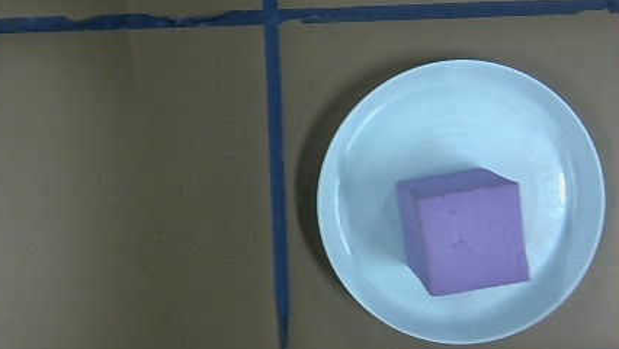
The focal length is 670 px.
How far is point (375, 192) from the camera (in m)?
0.454
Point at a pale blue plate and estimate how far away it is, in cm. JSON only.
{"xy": [375, 165], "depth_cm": 45.2}
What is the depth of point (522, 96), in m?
0.444
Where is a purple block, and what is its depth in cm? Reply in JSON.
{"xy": [461, 230], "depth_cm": 40.3}
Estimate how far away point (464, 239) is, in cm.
40.4
